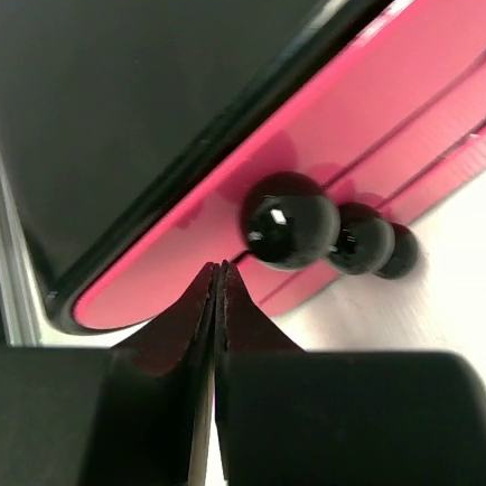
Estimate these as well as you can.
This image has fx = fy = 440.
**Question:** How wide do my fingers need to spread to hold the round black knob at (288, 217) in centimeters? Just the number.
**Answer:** 2.8

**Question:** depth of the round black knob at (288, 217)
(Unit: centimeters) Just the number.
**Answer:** 12.5

